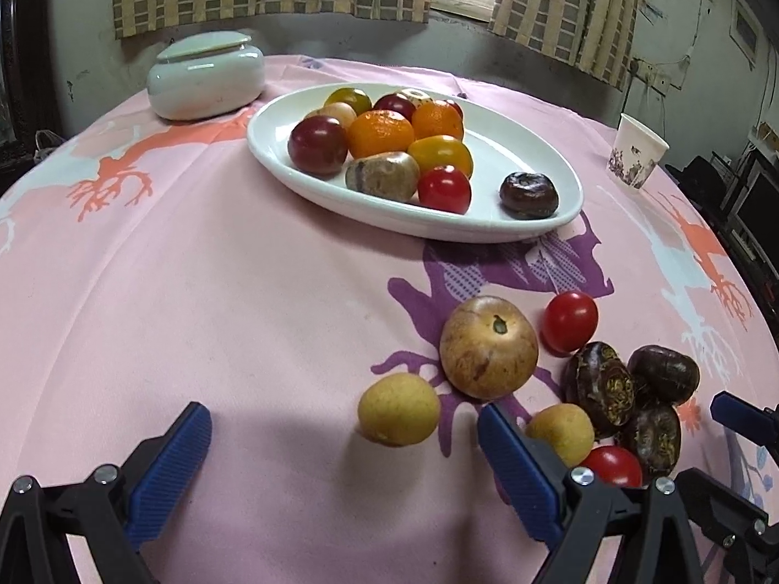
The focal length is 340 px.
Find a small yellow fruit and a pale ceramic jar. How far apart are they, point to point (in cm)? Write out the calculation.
Small yellow fruit: pixel (399, 412), depth ≈ 10.5 cm
Pale ceramic jar: pixel (210, 74), depth ≈ 25.8 cm
Offset across the image ≈ 30.5 cm
Depth offset = 25.8 − 10.5 = 15.3 cm
Total distance = √(offset across the image² + depth offset²) = √(30.5² + 15.3²) = 34.1 cm
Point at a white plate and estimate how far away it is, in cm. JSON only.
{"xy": [503, 149], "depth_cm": 26.6}
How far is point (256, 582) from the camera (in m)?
0.081
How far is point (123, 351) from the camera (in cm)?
12.7
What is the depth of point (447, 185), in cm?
16.6
